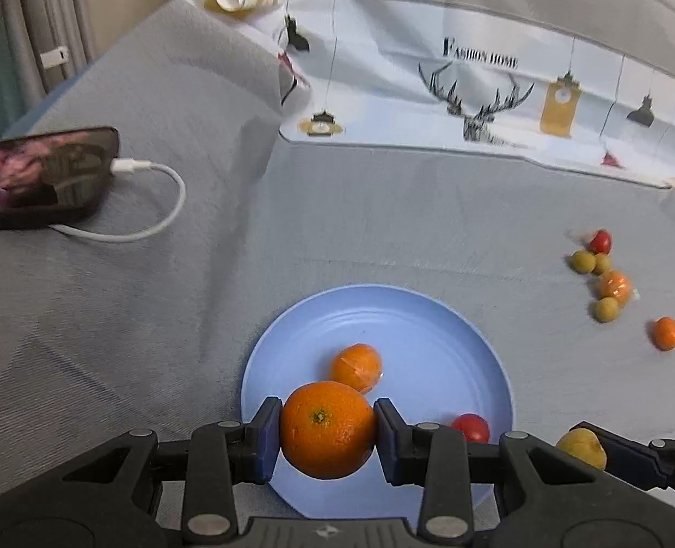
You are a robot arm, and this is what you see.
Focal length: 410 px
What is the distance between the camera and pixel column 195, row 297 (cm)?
Looks like 26.7 centimeters.
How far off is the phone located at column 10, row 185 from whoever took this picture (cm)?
Depth: 16.9 centimeters.
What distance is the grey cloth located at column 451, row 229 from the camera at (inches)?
Depth: 16.9 inches.
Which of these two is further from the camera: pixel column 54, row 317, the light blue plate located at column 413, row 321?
The light blue plate located at column 413, row 321 is the farther one.
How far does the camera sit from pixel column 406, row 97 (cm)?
It's roughly 57.8 centimeters from the lens.
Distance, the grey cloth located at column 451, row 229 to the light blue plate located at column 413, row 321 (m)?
That's roughly 0.148 meters.
